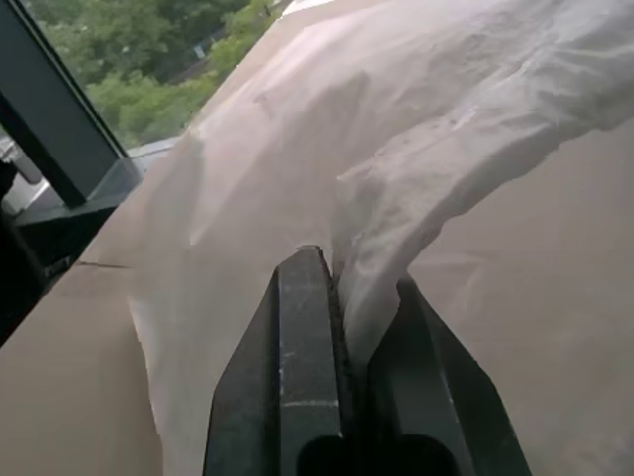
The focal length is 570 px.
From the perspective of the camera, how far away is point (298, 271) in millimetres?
78

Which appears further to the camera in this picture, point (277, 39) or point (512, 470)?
point (277, 39)

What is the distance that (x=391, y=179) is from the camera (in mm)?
78

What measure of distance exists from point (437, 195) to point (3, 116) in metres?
0.881

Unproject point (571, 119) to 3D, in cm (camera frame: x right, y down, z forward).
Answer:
(3.3, -1.5, 7.5)

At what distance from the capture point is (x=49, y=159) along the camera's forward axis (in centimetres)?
84.6

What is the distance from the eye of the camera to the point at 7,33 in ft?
2.610

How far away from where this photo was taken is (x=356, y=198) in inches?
3.13

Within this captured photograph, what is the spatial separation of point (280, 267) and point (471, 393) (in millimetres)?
30

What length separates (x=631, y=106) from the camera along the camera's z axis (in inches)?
3.04

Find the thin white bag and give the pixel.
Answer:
(428, 140)

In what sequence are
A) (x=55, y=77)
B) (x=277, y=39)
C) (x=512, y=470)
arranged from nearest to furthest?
1. (x=512, y=470)
2. (x=277, y=39)
3. (x=55, y=77)

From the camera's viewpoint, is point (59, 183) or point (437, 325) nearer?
point (437, 325)

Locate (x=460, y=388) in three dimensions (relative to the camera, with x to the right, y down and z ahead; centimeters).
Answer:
(1.6, 1.7, 6.4)

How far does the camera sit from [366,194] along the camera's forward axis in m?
0.079

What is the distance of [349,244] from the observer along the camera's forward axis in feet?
0.251

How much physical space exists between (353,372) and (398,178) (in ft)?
0.088

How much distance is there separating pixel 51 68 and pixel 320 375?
0.931m
